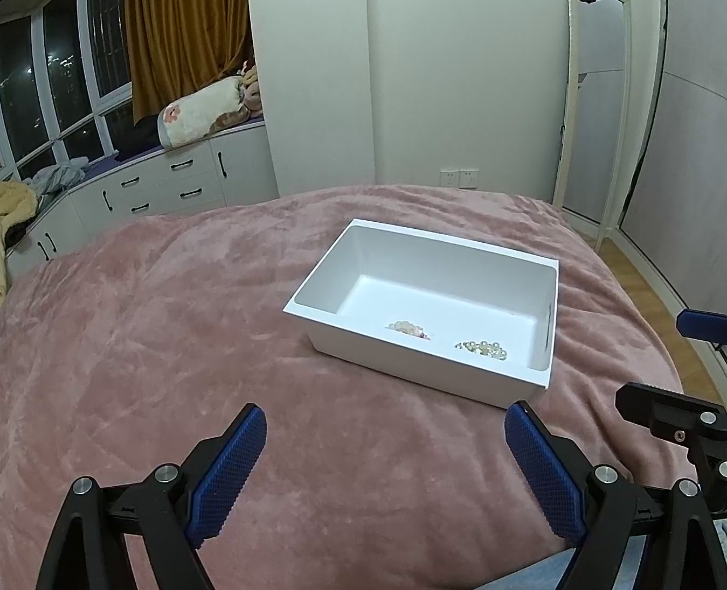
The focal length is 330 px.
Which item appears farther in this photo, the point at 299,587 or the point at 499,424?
the point at 499,424

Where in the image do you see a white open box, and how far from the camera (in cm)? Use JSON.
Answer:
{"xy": [549, 269], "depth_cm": 36.3}

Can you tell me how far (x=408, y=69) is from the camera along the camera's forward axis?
100.9cm

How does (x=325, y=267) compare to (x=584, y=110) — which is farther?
(x=584, y=110)

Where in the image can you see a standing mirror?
[594, 107]

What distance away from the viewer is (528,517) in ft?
0.79

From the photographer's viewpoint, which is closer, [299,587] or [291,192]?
[299,587]

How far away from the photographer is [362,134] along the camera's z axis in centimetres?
110.1

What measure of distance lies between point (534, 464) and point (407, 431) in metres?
0.27

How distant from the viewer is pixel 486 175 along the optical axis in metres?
1.34

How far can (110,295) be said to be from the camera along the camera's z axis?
0.51 metres

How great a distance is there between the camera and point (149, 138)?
4.421 ft

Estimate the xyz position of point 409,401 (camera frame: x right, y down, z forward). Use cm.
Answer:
(5.2, 12.1, 36.0)

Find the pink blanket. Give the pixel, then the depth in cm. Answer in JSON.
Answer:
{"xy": [137, 349], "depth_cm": 42.5}

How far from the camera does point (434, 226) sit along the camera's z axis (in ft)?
1.89

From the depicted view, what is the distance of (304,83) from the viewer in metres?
0.95

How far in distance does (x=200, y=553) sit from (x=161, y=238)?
655mm

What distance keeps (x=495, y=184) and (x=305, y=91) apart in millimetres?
912

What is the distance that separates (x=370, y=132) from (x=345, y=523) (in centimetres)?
115.8

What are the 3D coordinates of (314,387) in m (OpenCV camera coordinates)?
(-0.060, 0.111, 0.387)
